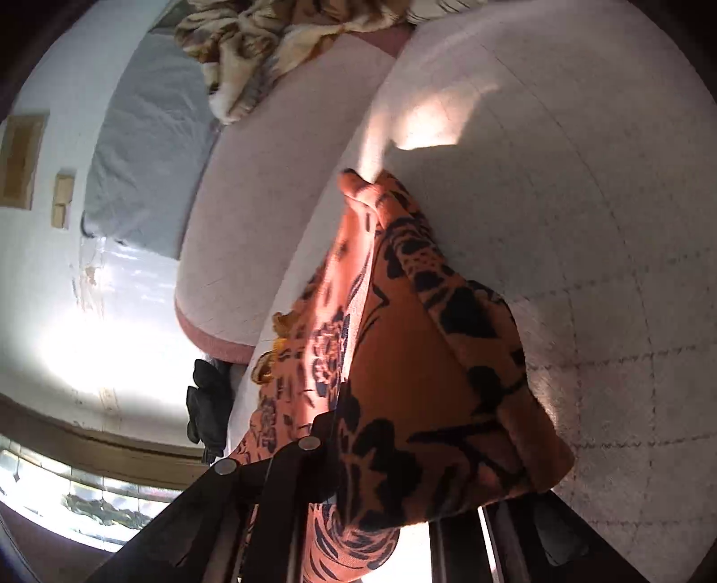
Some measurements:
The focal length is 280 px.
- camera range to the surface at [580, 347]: 0.084 meters
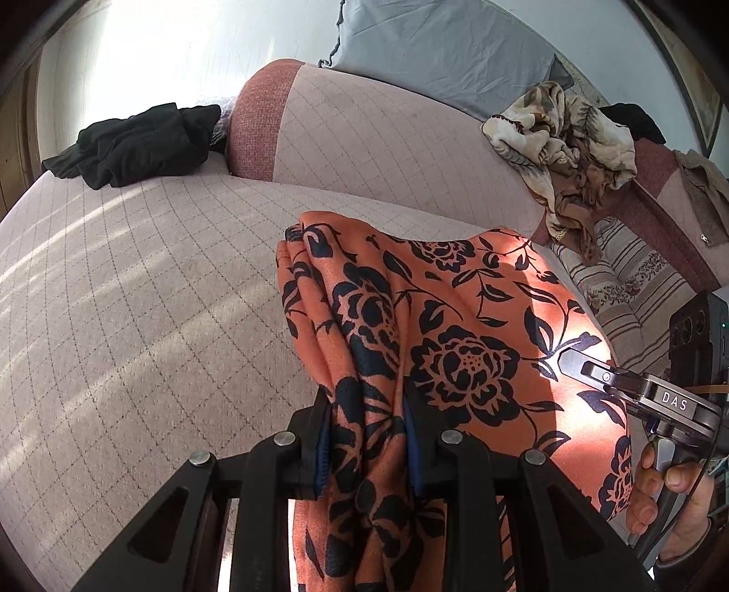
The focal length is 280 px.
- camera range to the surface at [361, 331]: 0.112 meters
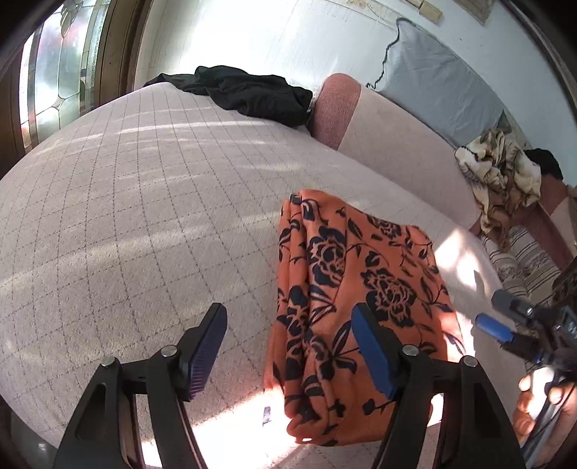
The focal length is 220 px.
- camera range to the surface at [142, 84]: 0.706 meters
